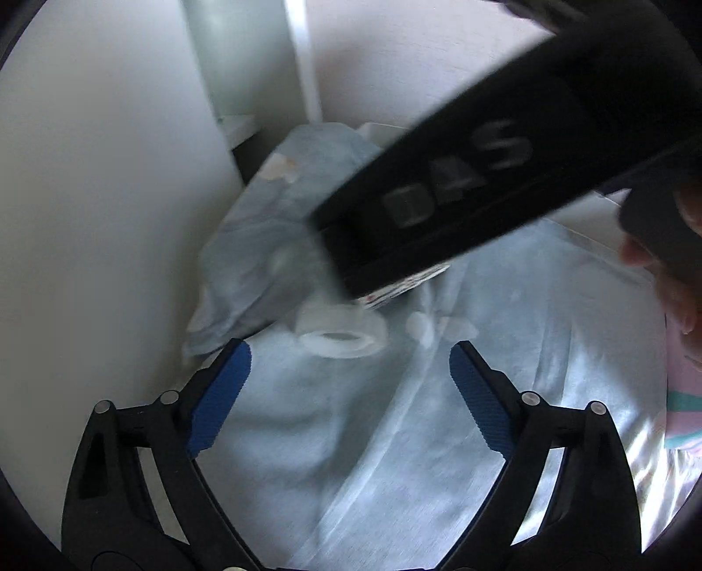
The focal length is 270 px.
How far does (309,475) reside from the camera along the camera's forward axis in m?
0.12

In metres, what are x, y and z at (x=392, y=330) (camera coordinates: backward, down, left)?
(-0.166, 0.032, -0.027)

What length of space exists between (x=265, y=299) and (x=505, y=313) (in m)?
0.16

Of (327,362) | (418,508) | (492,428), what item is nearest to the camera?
(492,428)

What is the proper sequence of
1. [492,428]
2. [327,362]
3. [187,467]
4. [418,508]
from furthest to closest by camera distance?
[327,362] > [418,508] > [492,428] > [187,467]

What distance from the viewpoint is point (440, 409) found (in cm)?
13.6

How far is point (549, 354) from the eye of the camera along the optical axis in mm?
144

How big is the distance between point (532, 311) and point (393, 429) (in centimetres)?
13.0

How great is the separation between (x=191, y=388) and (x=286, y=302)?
10.0cm

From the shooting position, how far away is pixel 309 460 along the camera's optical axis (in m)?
0.12

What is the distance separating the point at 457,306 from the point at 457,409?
7.1cm

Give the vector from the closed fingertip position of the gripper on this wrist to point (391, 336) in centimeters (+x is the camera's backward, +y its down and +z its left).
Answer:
(-3.3, 0.0, -2.6)

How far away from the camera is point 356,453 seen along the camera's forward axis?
0.13 metres

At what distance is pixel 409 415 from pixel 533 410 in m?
0.09

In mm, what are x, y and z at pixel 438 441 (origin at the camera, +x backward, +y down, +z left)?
(-124, 89, -49)

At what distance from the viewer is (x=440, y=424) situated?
0.13 metres

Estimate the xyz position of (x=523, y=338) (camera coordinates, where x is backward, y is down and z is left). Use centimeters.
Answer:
(-15.4, 4.0, -11.9)

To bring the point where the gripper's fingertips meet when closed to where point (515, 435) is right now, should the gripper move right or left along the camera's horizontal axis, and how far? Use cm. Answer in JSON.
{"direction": "right", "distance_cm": 4.6}

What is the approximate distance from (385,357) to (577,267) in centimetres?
19.2

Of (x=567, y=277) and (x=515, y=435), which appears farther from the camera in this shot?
(x=567, y=277)

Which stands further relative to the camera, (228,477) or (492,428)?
(228,477)

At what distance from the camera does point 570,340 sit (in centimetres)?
14.6

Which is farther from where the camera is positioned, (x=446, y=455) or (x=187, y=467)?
(x=446, y=455)

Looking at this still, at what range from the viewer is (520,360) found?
0.478 ft

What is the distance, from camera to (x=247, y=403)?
0.476ft

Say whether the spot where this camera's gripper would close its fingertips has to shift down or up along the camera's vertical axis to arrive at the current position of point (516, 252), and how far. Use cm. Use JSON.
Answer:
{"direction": "up", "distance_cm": 5.9}

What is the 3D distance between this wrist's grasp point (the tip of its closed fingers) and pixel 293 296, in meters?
0.06
